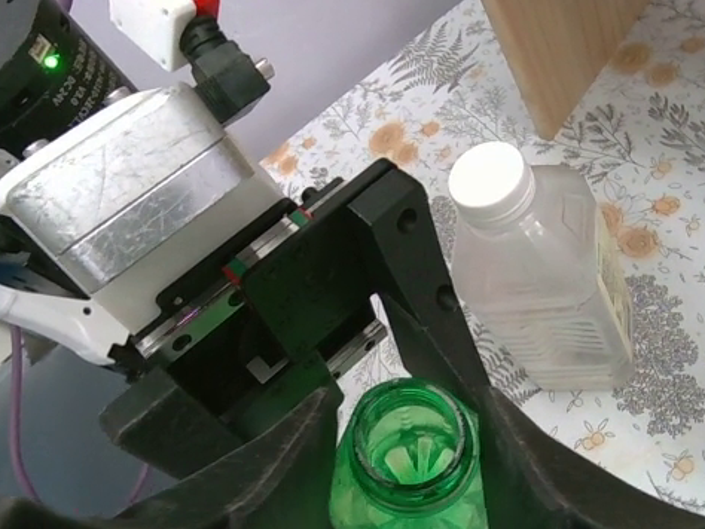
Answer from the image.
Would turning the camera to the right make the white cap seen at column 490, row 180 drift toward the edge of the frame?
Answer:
No.
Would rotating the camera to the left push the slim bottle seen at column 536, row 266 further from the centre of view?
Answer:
Yes.
